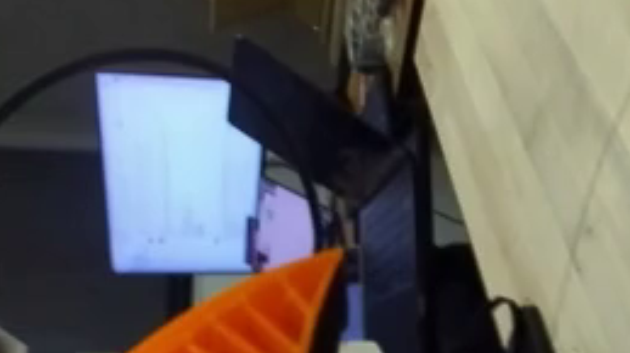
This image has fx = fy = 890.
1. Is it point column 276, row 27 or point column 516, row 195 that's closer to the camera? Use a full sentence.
Of point column 276, row 27 and point column 516, row 195, the camera is closer to point column 516, row 195.
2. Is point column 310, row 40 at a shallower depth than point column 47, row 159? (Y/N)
Y
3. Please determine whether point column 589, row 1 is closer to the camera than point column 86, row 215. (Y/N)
Y
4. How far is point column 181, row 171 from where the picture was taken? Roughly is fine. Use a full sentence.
The camera sees point column 181, row 171 at a depth of 6 ft.
